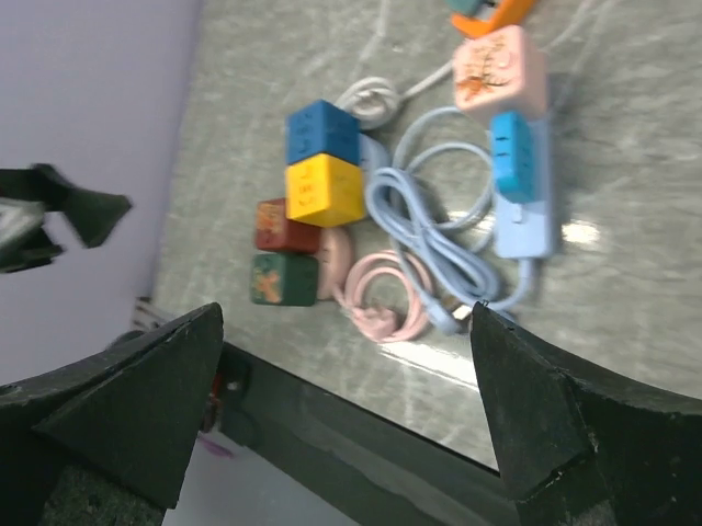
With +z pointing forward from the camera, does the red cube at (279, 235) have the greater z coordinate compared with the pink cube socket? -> Yes
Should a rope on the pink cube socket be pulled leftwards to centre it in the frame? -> Yes
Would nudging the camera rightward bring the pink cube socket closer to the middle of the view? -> Yes
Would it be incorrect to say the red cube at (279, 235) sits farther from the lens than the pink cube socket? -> No
